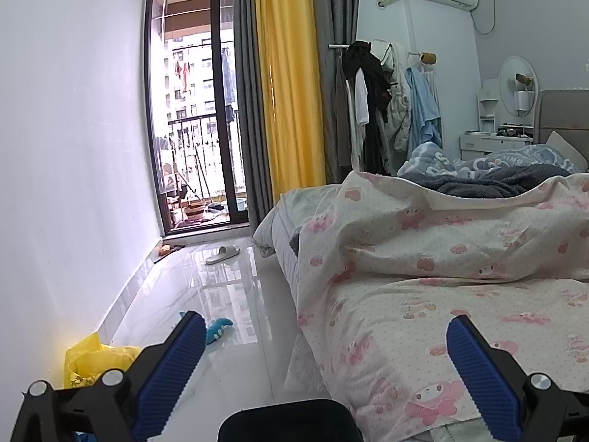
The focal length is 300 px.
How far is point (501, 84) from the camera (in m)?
2.200
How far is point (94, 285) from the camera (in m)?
1.005
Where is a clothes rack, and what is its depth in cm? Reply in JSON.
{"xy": [376, 102], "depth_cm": 191.1}
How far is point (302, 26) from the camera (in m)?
1.824
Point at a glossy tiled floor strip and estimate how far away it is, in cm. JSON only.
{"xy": [209, 298], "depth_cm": 138.7}
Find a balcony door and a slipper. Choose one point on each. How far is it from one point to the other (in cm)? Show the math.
Balcony door: pixel (194, 111), depth ≈ 282.4 cm
Slipper: pixel (222, 254), depth ≈ 188.6 cm
Gap across the image ≈ 158.1 cm
Depth gap = 282.4 − 188.6 = 93.8 cm
Straight-line distance = √(gap across the image² + depth gap²) = √(158.1² + 93.8²) = 183.8 cm
